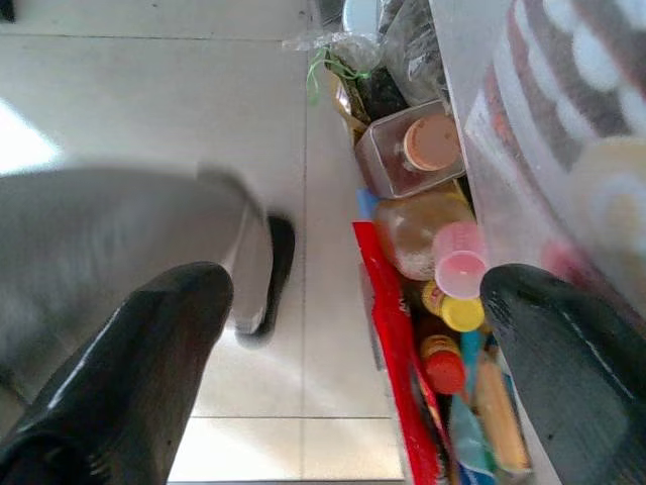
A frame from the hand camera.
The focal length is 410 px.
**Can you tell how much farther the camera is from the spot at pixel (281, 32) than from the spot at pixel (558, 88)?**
roughly 51.1 centimetres

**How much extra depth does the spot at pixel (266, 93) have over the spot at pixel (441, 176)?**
roughly 25.3 centimetres

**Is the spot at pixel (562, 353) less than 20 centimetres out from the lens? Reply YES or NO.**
YES

